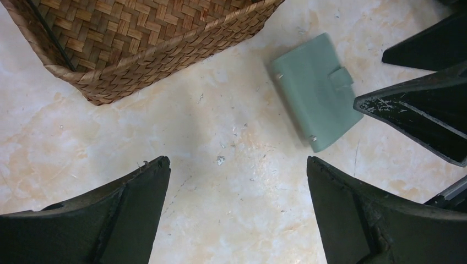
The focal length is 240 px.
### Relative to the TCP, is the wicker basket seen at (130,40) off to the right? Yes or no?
No

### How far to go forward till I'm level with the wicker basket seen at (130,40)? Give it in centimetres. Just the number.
12.0

